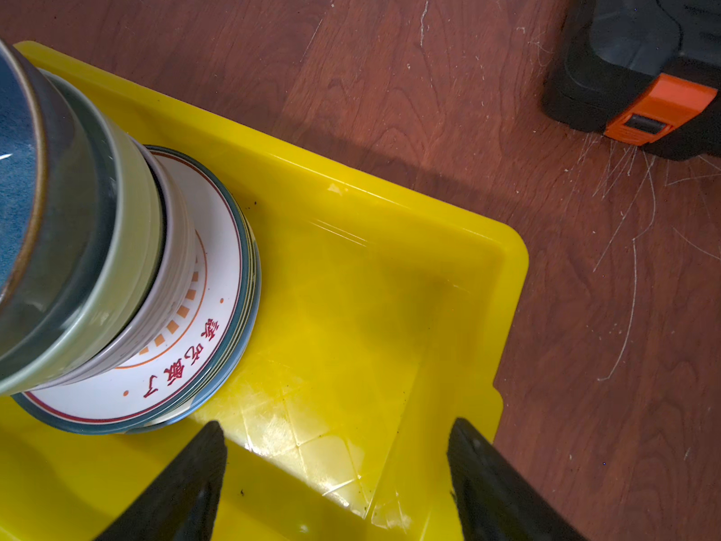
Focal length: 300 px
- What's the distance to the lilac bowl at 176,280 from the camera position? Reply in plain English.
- The range from the camera to the lilac bowl at 176,280 is 0.172m.
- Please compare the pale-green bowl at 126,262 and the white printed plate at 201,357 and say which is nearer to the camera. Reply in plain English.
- Depth-wise, of the pale-green bowl at 126,262 and the white printed plate at 201,357, the nearer is the pale-green bowl.
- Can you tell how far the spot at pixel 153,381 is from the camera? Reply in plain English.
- Relative to the camera, the spot at pixel 153,381 sits at a depth of 0.204m.
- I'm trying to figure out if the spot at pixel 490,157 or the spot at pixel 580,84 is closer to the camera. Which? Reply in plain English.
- Of the two, the spot at pixel 490,157 and the spot at pixel 580,84, the one nearest the camera is the spot at pixel 580,84.
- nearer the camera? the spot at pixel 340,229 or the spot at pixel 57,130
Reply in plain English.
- In this photo, of the spot at pixel 340,229 and the spot at pixel 57,130, the one closer to the camera is the spot at pixel 57,130.
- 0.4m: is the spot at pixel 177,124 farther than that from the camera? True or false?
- false
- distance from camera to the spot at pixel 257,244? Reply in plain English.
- Relative to the camera, the spot at pixel 257,244 sits at a depth of 0.262m.
